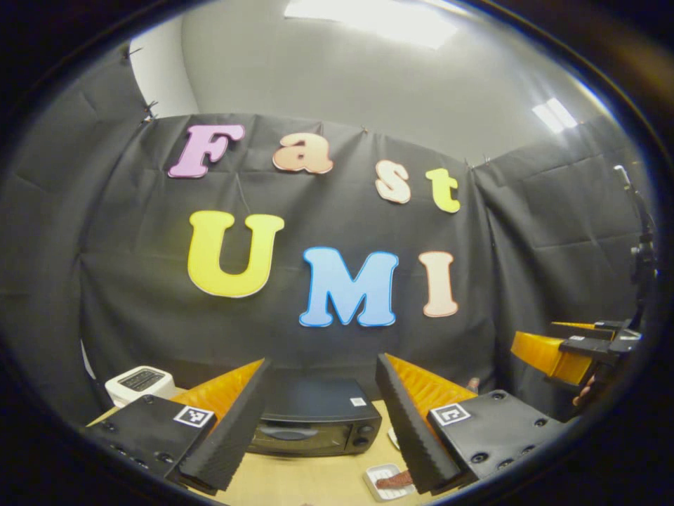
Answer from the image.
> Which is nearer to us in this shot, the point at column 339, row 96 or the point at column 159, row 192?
point at column 159, row 192
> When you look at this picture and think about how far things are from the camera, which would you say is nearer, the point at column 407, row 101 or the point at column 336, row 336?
point at column 336, row 336
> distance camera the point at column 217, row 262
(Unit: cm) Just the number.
70.1
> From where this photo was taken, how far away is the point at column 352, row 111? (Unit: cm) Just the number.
175.3
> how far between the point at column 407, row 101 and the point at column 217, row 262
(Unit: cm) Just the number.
207.7
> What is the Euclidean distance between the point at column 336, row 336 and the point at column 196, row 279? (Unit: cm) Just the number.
55.2
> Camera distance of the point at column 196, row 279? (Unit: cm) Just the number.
66.4
